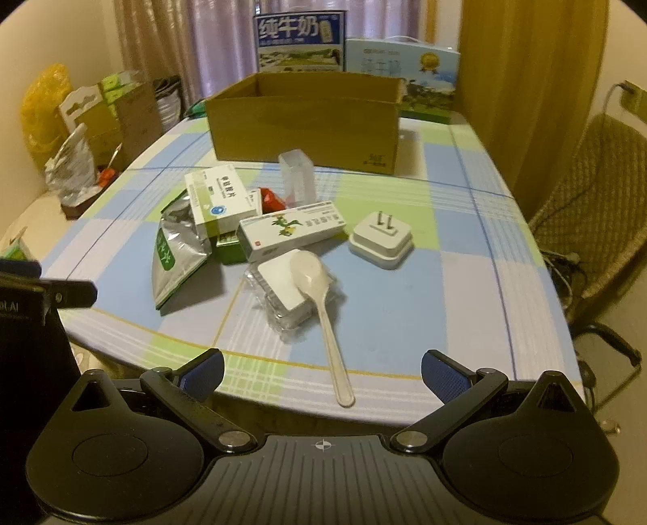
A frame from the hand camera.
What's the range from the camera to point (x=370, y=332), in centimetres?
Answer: The camera is 28.8 centimetres from point (x=370, y=332).
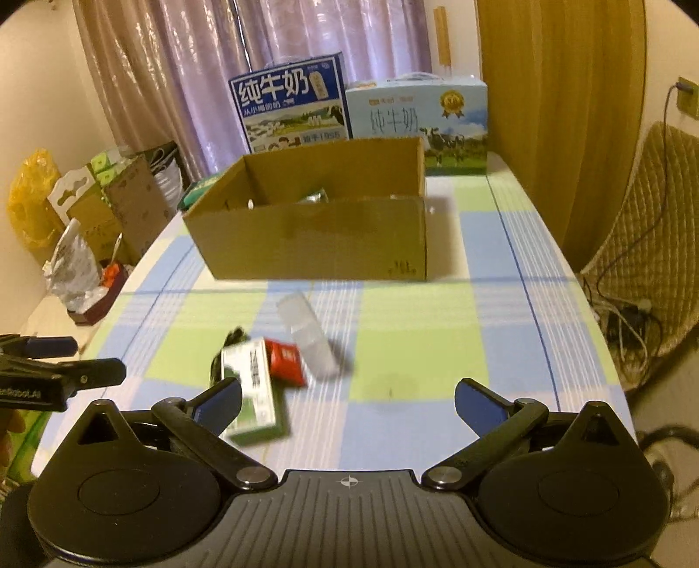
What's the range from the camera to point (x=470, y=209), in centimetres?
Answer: The camera is 53.0 centimetres from point (x=470, y=209).
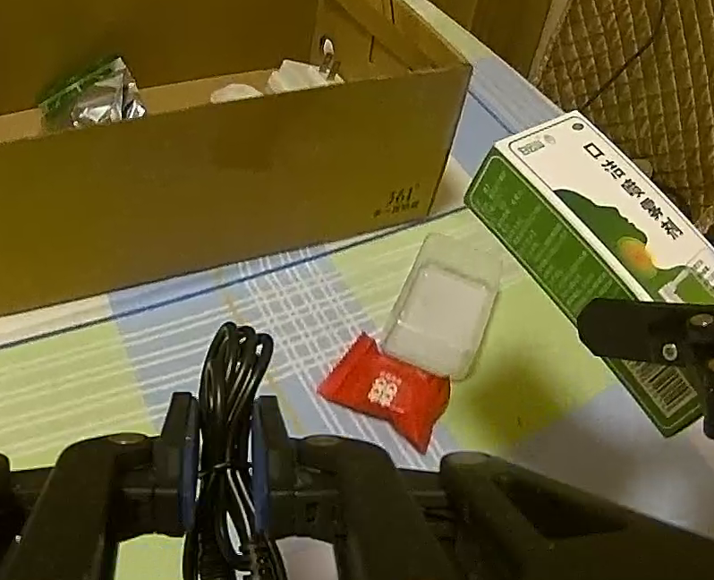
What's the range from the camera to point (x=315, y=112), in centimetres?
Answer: The camera is 35.3 centimetres from point (x=315, y=112).
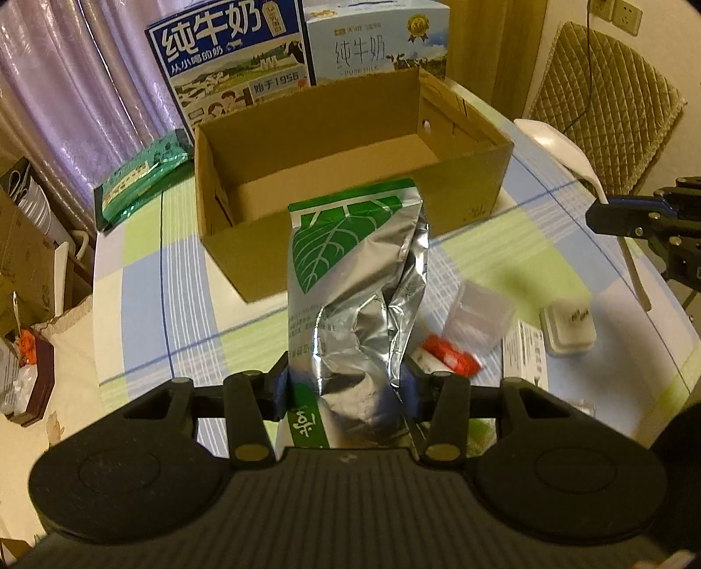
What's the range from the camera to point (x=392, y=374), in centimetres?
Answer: The camera is 11.8 centimetres from point (x=392, y=374).
